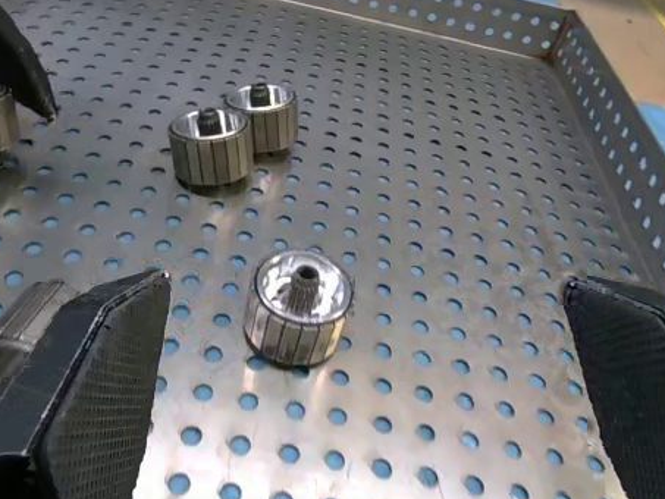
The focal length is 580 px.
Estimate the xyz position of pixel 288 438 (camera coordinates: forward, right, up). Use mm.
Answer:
(183, -14, -60)

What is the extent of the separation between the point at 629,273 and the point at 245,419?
0.20m

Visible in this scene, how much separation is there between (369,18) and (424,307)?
11.36 inches

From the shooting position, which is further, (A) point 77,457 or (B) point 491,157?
(B) point 491,157

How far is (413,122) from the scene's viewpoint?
0.34 m

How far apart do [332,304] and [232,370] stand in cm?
4.1

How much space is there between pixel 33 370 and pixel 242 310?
0.494ft

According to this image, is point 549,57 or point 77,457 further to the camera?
point 549,57

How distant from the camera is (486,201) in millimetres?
302

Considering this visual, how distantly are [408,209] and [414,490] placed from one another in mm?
138

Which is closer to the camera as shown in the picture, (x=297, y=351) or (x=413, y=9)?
(x=297, y=351)

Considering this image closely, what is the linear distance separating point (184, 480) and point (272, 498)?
26 millimetres

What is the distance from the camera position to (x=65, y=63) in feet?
1.01

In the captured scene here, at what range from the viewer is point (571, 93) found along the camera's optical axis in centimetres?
41.7

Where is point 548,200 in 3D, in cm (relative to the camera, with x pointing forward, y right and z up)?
(31.9, 11.6, 2.6)

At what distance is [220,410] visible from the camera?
0.18 m

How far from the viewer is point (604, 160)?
1.162 ft

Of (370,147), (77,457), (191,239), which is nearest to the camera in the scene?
(77,457)

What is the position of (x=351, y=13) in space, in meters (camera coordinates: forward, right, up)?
(0.441, 0.014, 0.181)

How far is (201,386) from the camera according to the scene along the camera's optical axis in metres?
0.19

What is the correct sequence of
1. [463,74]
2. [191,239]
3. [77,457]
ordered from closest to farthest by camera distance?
[77,457], [191,239], [463,74]

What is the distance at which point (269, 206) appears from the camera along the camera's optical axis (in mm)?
261

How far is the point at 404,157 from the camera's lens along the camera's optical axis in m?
0.31
